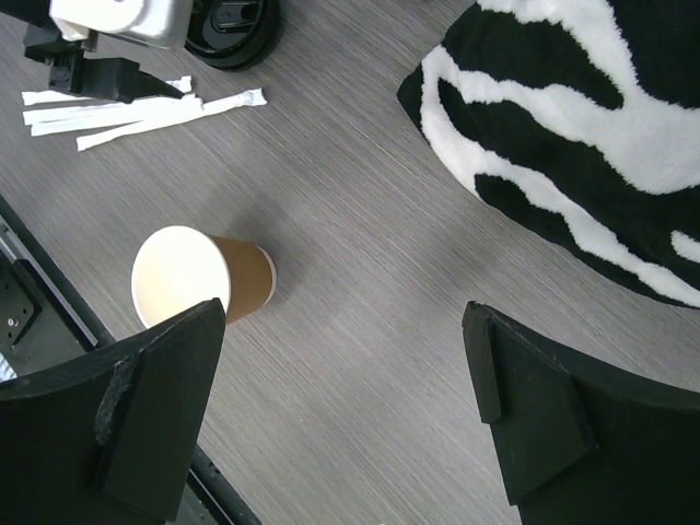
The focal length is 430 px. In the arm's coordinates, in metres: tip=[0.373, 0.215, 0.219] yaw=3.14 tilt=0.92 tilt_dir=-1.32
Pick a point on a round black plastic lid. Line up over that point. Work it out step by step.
Round black plastic lid: at (234, 33)
Spot straight below the gripper: (429, 286)
Offset right in the image ≈ -0.164 m
Offset up in the image ≈ 0.217 m
Image right, in the arm's axes = (cos(yaw), sin(yaw)) = (cos(3.14), sin(3.14)) = (-1.000, 0.002)
Image up, in the arm's axes = (-sin(yaw), cos(yaw)) = (-0.002, -1.000)
Move = offset right × image right + offset up × image up = -0.164 × (-1.000, 0.002) + 0.217 × (-0.002, -1.000) = (0.164, -0.217) m
New position = tip + move = (0.373, 0.215) + (0.164, -0.217) = (0.537, -0.002) m
Length of the move = √(0.164² + (-0.217)²) = 0.272 m
Already lined up (within 0.02 m)? 0.272 ≥ 0.02, so no
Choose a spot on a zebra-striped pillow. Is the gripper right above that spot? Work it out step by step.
Zebra-striped pillow: at (591, 131)
Spot straight below the gripper: (429, 286)
Offset right in the image ≈ 0.097 m
Offset up in the image ≈ 0.086 m
Image right, in the arm's axes = (cos(yaw), sin(yaw)) = (cos(3.14), sin(3.14)) = (-1.000, 0.002)
Image up, in the arm's axes = (-sin(yaw), cos(yaw)) = (-0.002, -1.000)
Move = offset right × image right + offset up × image up = 0.097 × (-1.000, 0.002) + 0.086 × (-0.002, -1.000) = (-0.097, -0.086) m
New position = tip + move = (0.373, 0.215) + (-0.097, -0.086) = (0.276, 0.129) m
Length of the move = √((-0.097)² + (-0.086)²) = 0.130 m
Lined up (within 0.02 m)? 0.130 ≥ 0.02, so no
